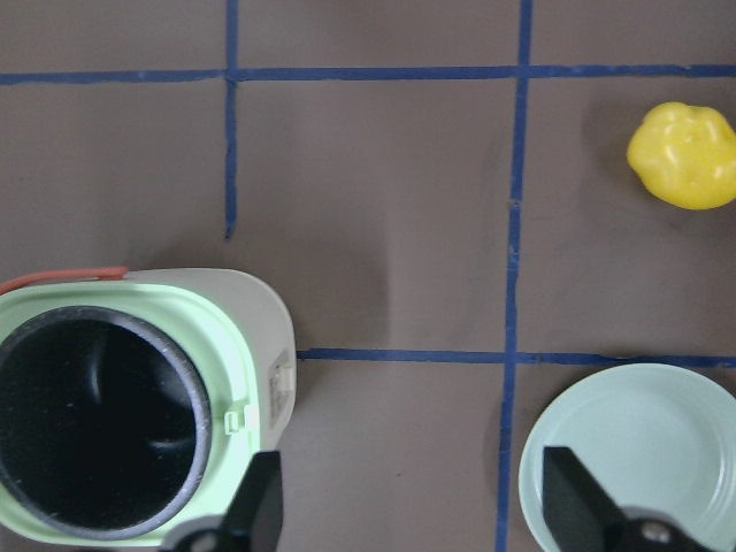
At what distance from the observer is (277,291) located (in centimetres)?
47.4

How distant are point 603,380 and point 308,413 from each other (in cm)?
25.5

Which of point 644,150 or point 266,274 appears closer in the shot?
point 644,150

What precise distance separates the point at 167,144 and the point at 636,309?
0.428 metres

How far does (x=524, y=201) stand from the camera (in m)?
0.451

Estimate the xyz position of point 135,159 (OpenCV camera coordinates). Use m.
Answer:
(-0.207, -0.103, 0.470)

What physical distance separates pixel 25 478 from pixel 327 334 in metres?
0.241

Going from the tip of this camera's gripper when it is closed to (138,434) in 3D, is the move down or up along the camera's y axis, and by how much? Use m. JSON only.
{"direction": "down", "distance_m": 0.062}

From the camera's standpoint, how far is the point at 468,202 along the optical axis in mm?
454

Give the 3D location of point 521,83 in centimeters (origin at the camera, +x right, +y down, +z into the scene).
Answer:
(12.5, -15.9, 44.1)

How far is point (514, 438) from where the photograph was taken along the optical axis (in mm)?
473

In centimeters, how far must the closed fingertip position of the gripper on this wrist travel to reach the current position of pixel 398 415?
32.5

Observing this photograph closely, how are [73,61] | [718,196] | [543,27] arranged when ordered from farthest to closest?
[73,61] → [543,27] → [718,196]

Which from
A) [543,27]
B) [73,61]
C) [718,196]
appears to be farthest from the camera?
[73,61]

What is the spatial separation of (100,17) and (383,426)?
0.433 metres

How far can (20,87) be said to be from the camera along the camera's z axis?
1.543 feet

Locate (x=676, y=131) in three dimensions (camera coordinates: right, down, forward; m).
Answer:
(0.226, -0.107, 0.393)

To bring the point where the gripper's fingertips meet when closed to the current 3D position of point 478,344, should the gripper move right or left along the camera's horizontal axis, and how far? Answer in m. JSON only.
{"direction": "right", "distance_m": 0.083}

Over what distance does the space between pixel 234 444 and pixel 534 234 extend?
29.1 cm

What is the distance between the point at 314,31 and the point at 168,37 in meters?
0.126

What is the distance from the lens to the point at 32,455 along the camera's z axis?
0.323 meters

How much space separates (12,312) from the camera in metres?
0.303

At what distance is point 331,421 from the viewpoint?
1.584 ft

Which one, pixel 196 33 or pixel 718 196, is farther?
pixel 196 33

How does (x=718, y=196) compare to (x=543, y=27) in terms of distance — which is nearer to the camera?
(x=718, y=196)

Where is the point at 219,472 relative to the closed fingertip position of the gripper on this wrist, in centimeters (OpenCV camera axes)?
(-10.4, 6.1, 16.5)

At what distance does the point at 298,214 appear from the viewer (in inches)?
18.33
